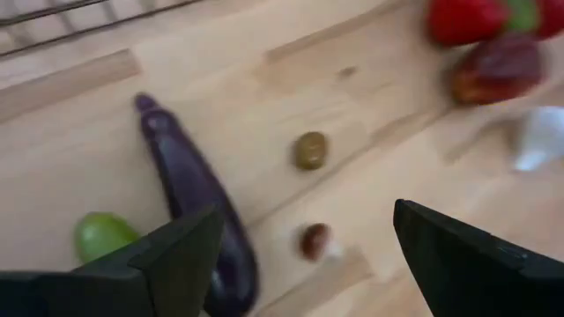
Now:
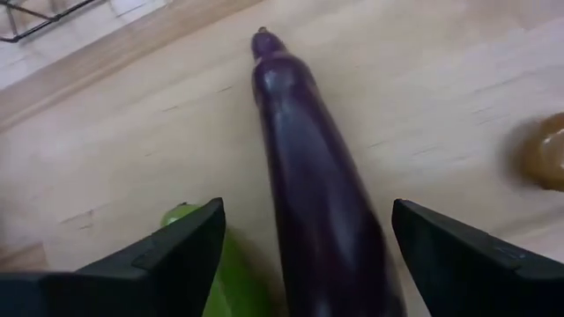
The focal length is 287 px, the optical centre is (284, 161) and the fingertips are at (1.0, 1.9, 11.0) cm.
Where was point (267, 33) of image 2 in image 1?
[145, 95]
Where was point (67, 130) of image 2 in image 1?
out of view
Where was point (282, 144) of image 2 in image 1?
[168, 160]
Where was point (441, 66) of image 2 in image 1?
[256, 113]
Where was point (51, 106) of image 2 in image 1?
out of view
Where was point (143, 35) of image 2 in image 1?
[41, 91]
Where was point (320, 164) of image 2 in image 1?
[194, 172]
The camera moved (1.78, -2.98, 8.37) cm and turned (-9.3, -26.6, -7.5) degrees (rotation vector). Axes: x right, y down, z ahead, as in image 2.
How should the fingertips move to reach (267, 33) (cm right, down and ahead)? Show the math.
Same point in image 1: (145, 95)
Lens distortion: small
With the camera's turn undone = (145, 95) rotated by (9.3, 26.6, 7.5) degrees = (297, 44)
Shift in x = 297 - 267 = 30 px
Pixels from centre = 297 - 284 = 13 px
Depth = (focal length · move right - pixels from centre · move ahead) / shift = (287 · 1.78 - 13 · 8.37) / 30 = (510.86 - 108.81) / 30 = 402.05 / 30 = 13.4 cm
Right of the camera = (x - centre x) · depth / focal length = (267 - 284) · 13.4 / 287 = -0.8 cm
Down from the camera = (y - centre y) · depth / focal length = (33 - 161) · 13.4 / 287 = -6.0 cm
Offset = (right, down, depth) - fingertips = (-0.8, -6.0, 13.4) - (1.0, 1.9, 11.0) = (-1.8, -7.9, 2.4) cm
If I closed now, would that point be between the fingertips? no
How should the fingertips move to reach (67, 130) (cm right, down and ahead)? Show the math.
Same point in image 1: out of view, so can't triangulate
Depth ≈ 15.7 cm
Right of the camera ≈ -12.1 cm
Down from the camera ≈ -1.7 cm
Offset = (right, down, depth) - fingertips = (-12.1, -1.7, 15.7) - (1.0, 1.9, 11.0) = (-13.1, -3.6, 4.7) cm
If I closed now, would that point be between the fingertips? no
